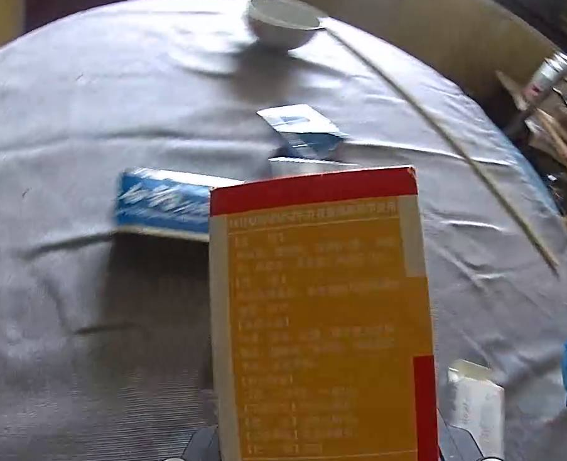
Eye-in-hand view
Looking from the camera, how much further away is the blue foil packet seen at x=302, y=125 than the grey-clothed round table seen at x=14, y=304? -> 104 millimetres
Looking from the camera, how much further away is the long thin stick seen at x=454, y=141 than the blue flat box seen at x=158, y=204? -> 250 millimetres
Looking from the camera, how much further away is pixel x=142, y=149 than the small white box seen at x=476, y=408? -> 83 millimetres
What is the depth value of pixel x=366, y=394? -> 70 millimetres
depth of pixel x=539, y=271 -> 393 millimetres
